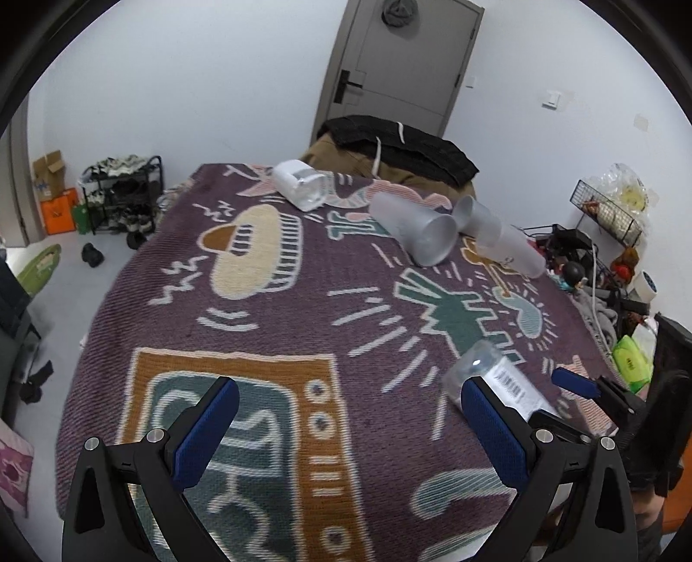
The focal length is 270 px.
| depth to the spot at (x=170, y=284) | 238 millimeters |
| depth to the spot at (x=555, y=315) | 390 millimeters |
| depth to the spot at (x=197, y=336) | 209 millimeters |
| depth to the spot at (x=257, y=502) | 130 millimeters |
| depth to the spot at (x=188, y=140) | 1239 millimeters |
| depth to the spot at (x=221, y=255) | 295 millimeters |
